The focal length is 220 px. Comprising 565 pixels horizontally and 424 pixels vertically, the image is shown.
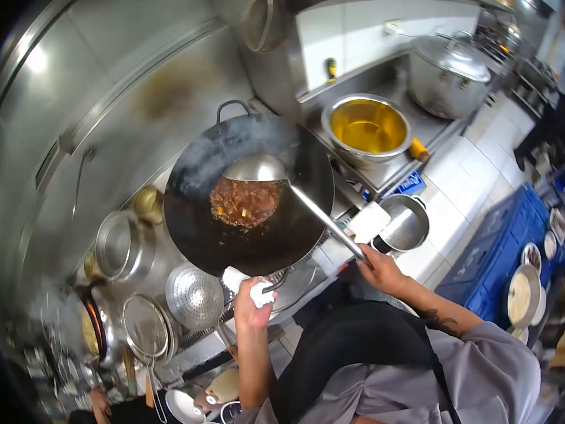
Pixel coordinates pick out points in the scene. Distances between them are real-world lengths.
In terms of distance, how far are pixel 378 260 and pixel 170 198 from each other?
1.781ft

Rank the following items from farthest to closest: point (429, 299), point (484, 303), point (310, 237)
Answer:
1. point (484, 303)
2. point (310, 237)
3. point (429, 299)

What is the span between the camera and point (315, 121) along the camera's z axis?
808 millimetres

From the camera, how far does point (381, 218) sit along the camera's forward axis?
2.207ft

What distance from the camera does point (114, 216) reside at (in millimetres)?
848

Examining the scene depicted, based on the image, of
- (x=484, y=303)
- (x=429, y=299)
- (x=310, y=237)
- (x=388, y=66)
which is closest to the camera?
(x=429, y=299)

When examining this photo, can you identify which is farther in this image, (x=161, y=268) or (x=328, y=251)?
(x=161, y=268)

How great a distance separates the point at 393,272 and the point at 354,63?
0.770 metres

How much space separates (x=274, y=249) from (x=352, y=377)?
1.148ft

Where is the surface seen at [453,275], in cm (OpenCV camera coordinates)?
(104.7, 40.7, 101.0)

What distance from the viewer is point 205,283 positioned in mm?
776

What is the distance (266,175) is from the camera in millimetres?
412

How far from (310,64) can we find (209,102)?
38.6 cm

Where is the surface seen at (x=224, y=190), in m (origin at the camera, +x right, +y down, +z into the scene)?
(-0.170, -0.063, 0.616)

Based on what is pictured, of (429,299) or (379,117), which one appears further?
(379,117)

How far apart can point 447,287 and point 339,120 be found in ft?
3.530

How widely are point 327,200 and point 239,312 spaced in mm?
310

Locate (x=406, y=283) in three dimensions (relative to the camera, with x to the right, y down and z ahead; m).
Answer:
(0.267, 0.158, 0.401)

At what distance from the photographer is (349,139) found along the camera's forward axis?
0.698m

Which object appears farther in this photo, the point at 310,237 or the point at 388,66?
the point at 388,66

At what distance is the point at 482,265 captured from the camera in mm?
724

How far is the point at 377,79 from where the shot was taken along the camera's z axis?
920 millimetres

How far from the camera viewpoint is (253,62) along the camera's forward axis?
29.97 inches
